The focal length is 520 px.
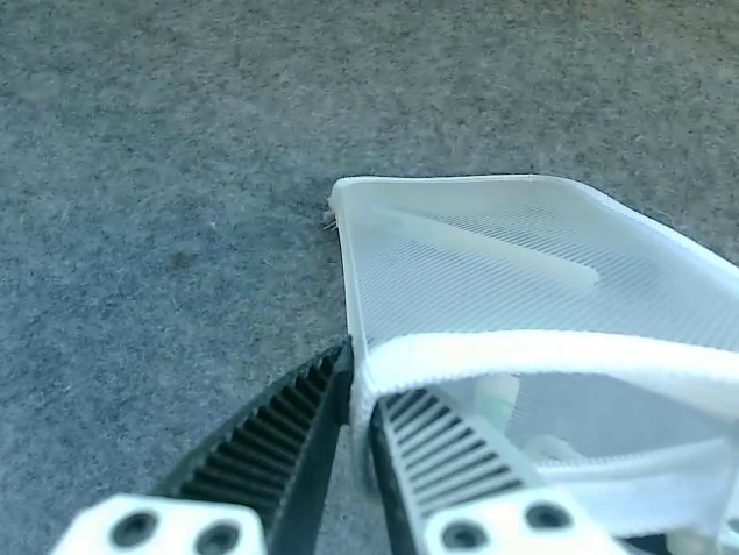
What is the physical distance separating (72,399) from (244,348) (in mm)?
88

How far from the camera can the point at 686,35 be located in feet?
1.082

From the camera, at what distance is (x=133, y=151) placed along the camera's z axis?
12.41 inches

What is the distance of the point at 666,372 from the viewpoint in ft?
0.369

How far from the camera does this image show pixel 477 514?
2.98 inches

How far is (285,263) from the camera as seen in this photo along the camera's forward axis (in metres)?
0.284

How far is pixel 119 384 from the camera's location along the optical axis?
264mm

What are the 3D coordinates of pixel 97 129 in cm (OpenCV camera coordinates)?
(-16.6, -9.0, 32.2)

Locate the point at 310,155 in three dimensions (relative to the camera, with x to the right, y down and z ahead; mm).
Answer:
(-35, -72, 309)

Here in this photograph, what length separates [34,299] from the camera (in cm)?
28.3

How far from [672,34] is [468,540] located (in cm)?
36.3

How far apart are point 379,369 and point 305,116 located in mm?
238

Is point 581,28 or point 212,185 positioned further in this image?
point 581,28

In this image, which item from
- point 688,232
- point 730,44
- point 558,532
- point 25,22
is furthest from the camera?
point 25,22

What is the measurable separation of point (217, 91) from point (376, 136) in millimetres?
106

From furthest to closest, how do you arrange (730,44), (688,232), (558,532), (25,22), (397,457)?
1. (25,22)
2. (730,44)
3. (688,232)
4. (397,457)
5. (558,532)

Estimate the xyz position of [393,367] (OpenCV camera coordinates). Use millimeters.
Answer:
(5, 20, 116)

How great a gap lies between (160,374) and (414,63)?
236 mm

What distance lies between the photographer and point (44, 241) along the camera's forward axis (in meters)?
0.295

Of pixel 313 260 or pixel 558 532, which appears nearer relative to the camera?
pixel 558 532

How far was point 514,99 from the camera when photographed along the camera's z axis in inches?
12.48

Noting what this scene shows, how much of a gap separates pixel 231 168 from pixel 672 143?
254 mm

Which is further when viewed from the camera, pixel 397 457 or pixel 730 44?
pixel 730 44
